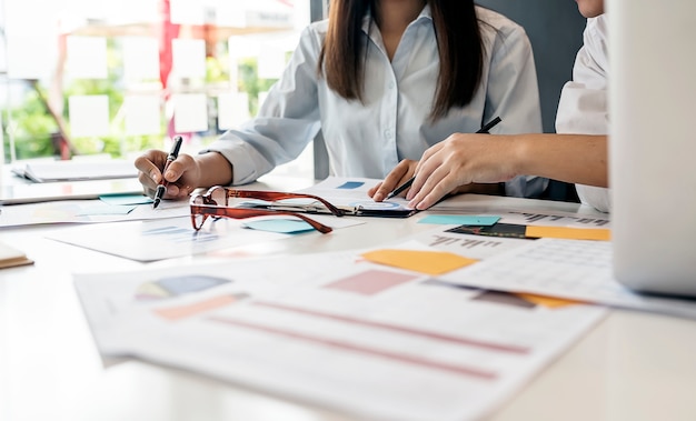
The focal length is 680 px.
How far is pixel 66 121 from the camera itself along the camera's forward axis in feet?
5.94

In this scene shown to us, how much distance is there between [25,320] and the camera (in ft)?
1.58

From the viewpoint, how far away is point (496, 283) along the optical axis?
0.49 metres

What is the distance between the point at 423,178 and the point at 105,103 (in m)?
1.20

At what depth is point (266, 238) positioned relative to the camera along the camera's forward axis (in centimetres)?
75

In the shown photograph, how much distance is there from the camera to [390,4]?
4.96 ft

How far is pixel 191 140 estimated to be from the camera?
6.72 ft

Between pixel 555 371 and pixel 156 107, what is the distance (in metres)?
1.77

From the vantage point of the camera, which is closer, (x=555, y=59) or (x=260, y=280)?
(x=260, y=280)

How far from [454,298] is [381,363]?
5.2 inches

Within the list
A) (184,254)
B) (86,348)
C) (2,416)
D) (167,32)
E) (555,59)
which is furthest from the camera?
(167,32)

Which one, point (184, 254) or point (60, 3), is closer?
point (184, 254)

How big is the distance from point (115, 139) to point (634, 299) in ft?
5.51

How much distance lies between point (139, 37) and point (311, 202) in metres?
1.16

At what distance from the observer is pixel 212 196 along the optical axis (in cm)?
92

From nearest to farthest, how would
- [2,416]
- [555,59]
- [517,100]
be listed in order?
[2,416], [517,100], [555,59]

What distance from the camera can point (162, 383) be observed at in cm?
36

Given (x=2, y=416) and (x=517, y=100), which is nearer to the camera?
(x=2, y=416)

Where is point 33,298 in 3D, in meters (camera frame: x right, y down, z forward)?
(-0.25, 0.07, 0.54)

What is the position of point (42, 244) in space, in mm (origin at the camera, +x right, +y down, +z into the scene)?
(-336, 38, 749)

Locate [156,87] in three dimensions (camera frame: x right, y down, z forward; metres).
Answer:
(-0.55, -0.35, 1.96)

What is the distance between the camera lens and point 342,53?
56.1 inches

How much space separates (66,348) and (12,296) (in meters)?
0.16
